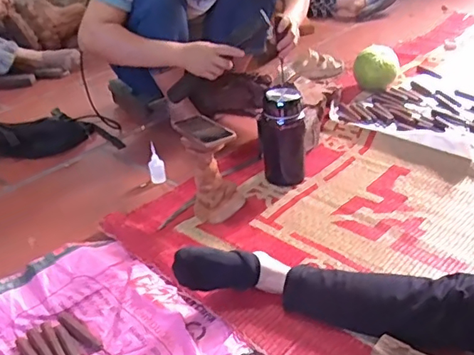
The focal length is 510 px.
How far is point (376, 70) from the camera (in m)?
1.522
